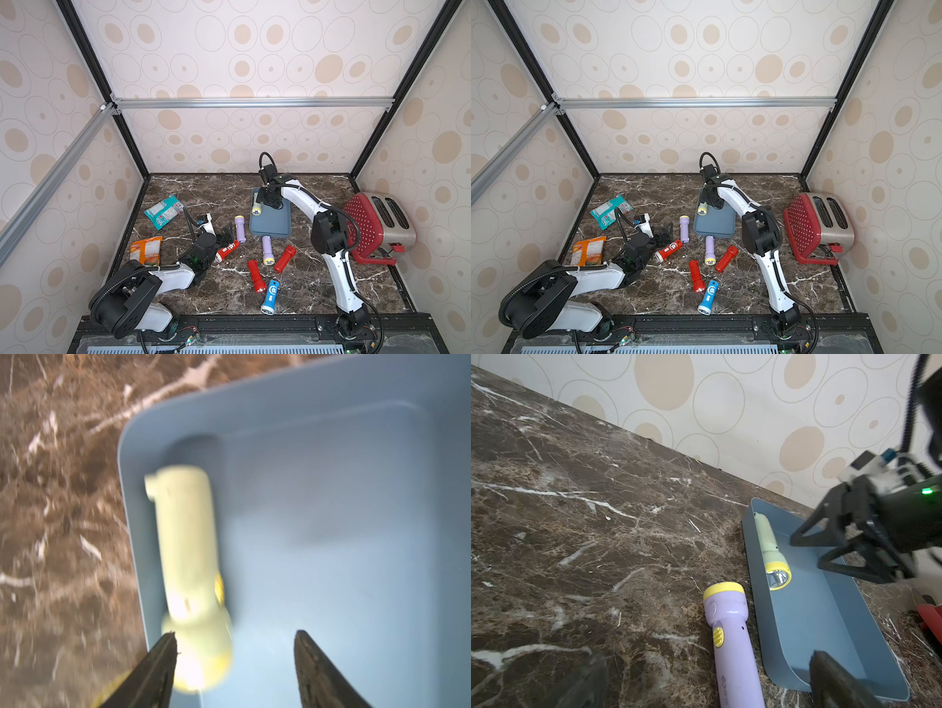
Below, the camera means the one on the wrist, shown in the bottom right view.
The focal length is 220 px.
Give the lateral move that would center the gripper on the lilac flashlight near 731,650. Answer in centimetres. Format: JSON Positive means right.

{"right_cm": 2.1}

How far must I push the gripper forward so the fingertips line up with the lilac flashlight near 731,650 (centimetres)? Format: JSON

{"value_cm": 7.2}

